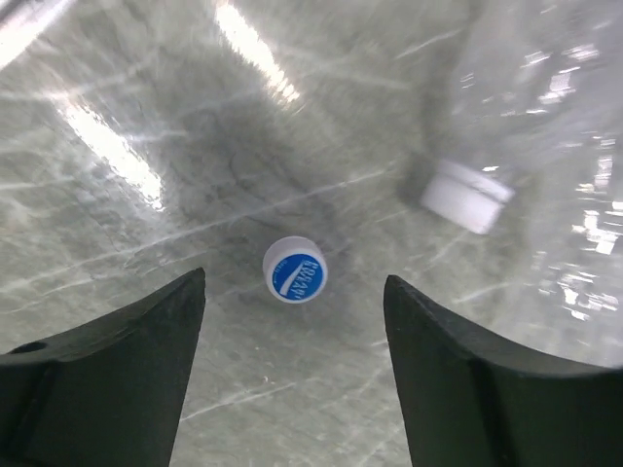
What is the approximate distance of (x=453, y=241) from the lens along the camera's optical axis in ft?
0.683

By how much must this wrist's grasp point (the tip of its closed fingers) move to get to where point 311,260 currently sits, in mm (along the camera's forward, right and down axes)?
(30, 7, -6)

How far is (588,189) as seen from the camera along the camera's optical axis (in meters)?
0.212

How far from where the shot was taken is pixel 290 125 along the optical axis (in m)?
0.170

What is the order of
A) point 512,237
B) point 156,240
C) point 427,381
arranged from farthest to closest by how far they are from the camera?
point 512,237 > point 156,240 > point 427,381

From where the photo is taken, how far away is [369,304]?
0.212m

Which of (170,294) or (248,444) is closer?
(170,294)

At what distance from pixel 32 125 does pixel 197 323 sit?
0.104 meters

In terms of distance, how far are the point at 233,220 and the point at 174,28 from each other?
0.082 m

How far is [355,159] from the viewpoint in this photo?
18.1 cm

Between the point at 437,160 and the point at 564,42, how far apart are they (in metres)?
0.081

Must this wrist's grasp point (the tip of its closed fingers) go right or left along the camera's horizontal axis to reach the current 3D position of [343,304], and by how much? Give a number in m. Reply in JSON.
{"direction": "right", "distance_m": 0.024}

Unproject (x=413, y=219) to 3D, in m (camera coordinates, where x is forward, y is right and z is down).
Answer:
(0.199, 0.054, -0.009)

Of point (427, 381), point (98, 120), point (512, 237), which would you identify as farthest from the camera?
point (512, 237)

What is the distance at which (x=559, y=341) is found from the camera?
9.93 inches

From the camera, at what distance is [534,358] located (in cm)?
7.1

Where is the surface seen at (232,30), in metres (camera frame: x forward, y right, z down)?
(0.153, -0.031, -0.083)

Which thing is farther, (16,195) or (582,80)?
(582,80)

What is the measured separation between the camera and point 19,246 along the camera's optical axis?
0.542 ft

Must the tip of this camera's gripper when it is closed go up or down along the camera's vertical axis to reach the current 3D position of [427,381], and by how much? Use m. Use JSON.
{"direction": "down", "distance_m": 0.017}

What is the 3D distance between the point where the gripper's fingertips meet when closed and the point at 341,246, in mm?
53

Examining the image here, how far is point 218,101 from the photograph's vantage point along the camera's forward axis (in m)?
0.161

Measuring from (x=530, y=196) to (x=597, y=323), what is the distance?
118mm

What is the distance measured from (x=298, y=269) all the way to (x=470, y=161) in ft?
0.340

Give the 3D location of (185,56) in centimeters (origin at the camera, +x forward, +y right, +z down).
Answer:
(15.3, -5.0, -7.2)

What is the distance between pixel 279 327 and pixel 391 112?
123 millimetres

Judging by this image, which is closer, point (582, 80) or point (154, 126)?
point (154, 126)
